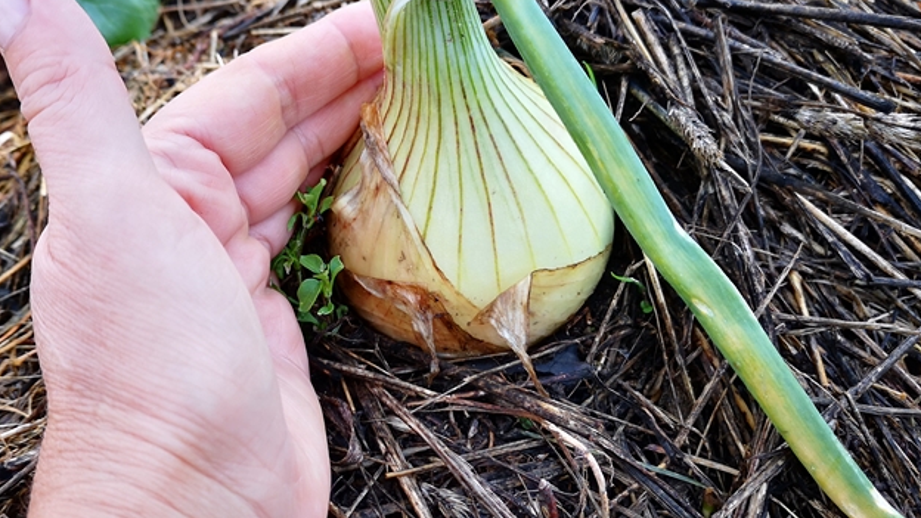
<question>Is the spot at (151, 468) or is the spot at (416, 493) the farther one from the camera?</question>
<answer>The spot at (416, 493) lies farther out.</answer>
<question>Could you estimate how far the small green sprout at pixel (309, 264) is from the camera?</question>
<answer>It's roughly 36.0 cm from the lens.</answer>
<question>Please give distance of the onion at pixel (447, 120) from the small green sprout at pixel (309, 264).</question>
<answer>About 6.4 cm apart.</answer>
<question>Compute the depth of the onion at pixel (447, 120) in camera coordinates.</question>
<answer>Maybe 33.6 cm.</answer>
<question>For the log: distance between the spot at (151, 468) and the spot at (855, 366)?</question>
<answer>20.6 cm</answer>
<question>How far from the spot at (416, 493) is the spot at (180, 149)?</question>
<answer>12.6 cm or so.</answer>
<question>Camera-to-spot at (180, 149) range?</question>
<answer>Looks like 35.7 cm.</answer>
